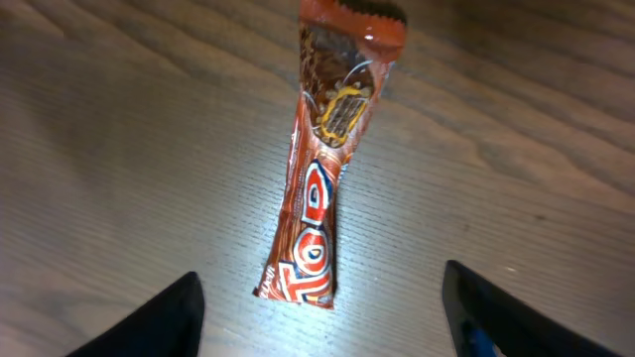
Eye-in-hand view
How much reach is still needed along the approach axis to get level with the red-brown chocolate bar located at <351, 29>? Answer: approx. 3.5 in
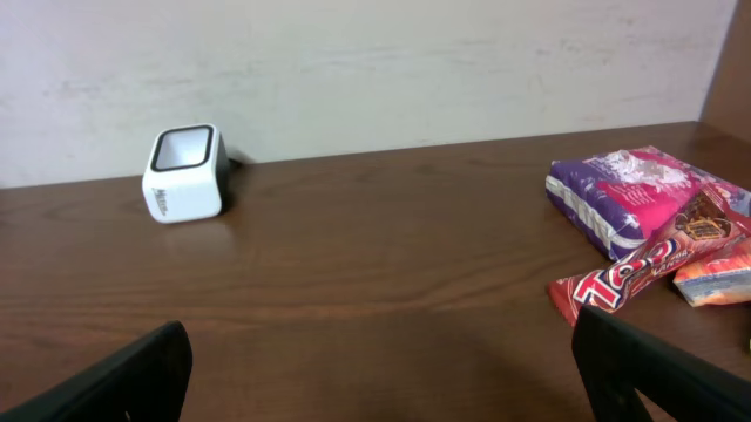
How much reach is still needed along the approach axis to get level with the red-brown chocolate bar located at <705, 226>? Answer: approx. 7.7 in
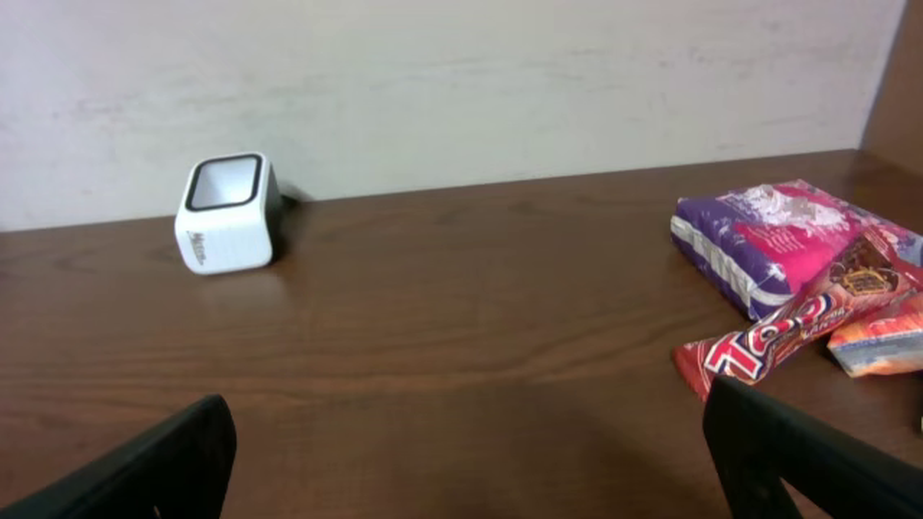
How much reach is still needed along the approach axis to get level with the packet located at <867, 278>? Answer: approx. 7.7 in
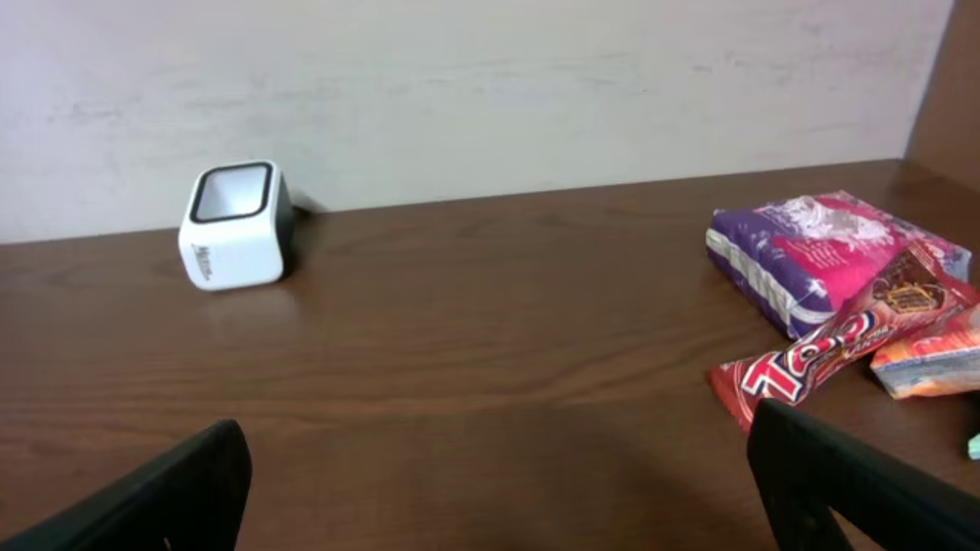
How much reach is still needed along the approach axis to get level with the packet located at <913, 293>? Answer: approx. 7.8 in
